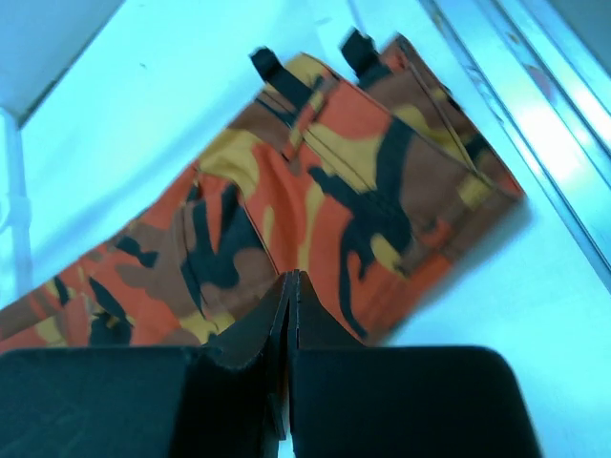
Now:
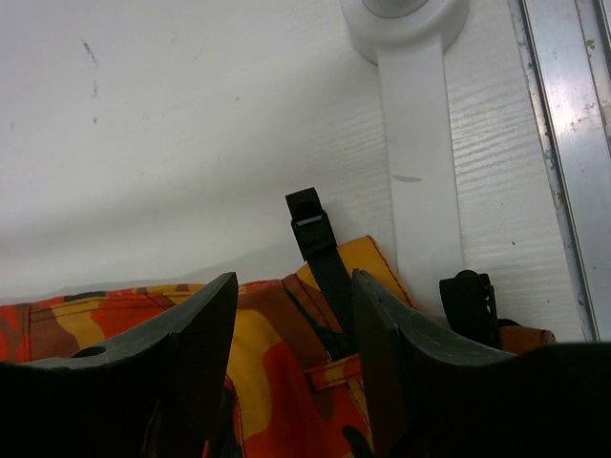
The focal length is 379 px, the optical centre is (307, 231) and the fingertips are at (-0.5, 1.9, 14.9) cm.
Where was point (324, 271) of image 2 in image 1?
[278, 80]
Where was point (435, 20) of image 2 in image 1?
out of view
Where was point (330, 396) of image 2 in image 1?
[297, 157]
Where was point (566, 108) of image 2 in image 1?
out of view
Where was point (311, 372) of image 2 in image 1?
[284, 151]
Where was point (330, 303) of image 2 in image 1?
[286, 96]
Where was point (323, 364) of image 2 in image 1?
[289, 138]
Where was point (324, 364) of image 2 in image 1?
[289, 137]
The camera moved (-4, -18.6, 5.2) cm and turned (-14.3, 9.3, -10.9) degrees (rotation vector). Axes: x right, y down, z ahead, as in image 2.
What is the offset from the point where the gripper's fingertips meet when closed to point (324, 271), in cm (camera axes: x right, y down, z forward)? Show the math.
In image 1: (278, 80)
Lens distortion: small
Corrected for the turn = (278, 80) rotated by (14.3, -9.3, 10.9) degrees = (250, -59)
Disparity in y = -59 - 271 = -330 px
Pixels from centre = -59 - 231 = -290 px
Depth = (focal length * move down - pixels from centre * move ahead) / disparity = (379 * (-18.6) - (-290) * 5.2) / (-330) = (-7049.4 - (-1508)) / (-330) = -5541.4 / (-330) = 16.8 cm
Right of the camera = (x - centre x) * depth / focal length = (324 - 307) * 16.8 / 379 = 0.8 cm
Down from the camera = (y - centre y) * depth / focal length = (271 - 231) * 16.8 / 379 = 1.8 cm
Offset = (right, down, depth) - fingertips = (0.8, 1.8, 16.8) - (-0.5, 1.9, 14.9) = (1.3, -0.1, 1.9) cm
Would the fingertips close on that exact spot? maybe
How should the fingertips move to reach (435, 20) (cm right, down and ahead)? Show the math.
In image 1: out of view, so can't triangulate
Depth ≈ 16.1 cm
Right of the camera ≈ 5.5 cm
Down from the camera ≈ -9.1 cm
Offset = (right, down, depth) - fingertips = (5.5, -9.1, 16.1) - (-0.5, 1.9, 14.9) = (6.0, -11.0, 1.2) cm
Would the fingertips close on that exact spot? no
